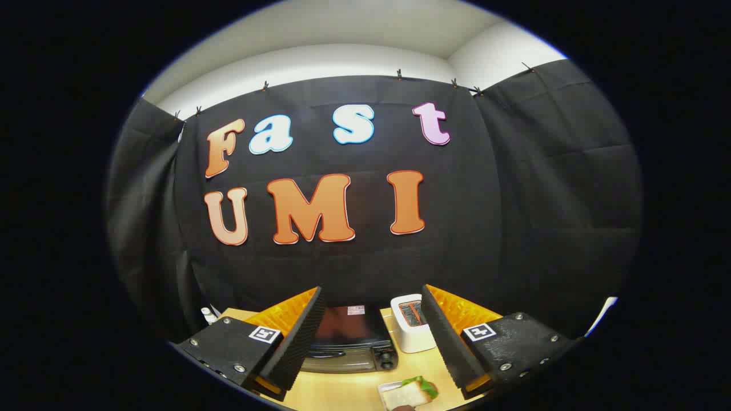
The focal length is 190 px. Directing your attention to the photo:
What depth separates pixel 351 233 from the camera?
0.729m

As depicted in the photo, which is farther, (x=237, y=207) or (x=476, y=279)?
(x=476, y=279)

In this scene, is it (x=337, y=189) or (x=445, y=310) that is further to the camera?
(x=337, y=189)

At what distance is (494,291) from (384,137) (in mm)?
1104

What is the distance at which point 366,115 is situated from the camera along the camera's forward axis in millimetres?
722

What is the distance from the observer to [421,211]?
0.769m

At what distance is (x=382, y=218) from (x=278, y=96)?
0.862m

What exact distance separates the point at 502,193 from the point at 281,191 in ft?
3.367

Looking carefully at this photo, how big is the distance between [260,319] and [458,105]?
1.166m

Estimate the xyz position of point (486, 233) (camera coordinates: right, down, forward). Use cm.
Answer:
(56.8, 11.5, 79.0)

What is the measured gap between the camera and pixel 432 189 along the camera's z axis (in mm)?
772

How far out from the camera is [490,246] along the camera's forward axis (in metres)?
0.792

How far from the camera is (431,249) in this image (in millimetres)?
782

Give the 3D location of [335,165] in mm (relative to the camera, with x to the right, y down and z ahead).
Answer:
(-140, -220, 714)

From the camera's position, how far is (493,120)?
72.3 centimetres

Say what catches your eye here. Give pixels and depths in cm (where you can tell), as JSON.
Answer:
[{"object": "toaster oven", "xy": [349, 342], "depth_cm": 30.3}, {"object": "table", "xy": [348, 391]}, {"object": "sandwich", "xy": [412, 393]}]

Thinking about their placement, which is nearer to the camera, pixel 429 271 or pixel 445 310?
pixel 445 310

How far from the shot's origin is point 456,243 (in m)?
0.794
